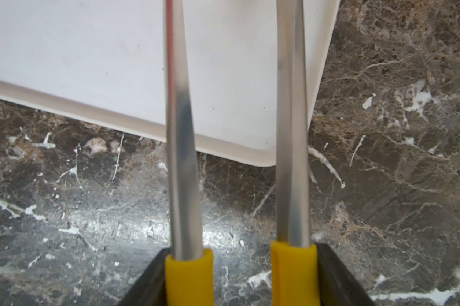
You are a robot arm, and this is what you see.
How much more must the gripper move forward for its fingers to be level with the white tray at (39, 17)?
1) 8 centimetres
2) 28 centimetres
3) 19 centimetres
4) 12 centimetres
4)

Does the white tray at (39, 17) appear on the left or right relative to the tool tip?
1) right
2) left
2)

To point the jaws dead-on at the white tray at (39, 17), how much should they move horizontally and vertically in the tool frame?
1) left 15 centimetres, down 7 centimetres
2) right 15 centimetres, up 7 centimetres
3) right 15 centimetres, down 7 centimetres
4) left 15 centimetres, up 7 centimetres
4)

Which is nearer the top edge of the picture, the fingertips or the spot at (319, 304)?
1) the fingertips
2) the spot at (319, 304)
1)

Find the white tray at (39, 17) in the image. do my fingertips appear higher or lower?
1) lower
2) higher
1)

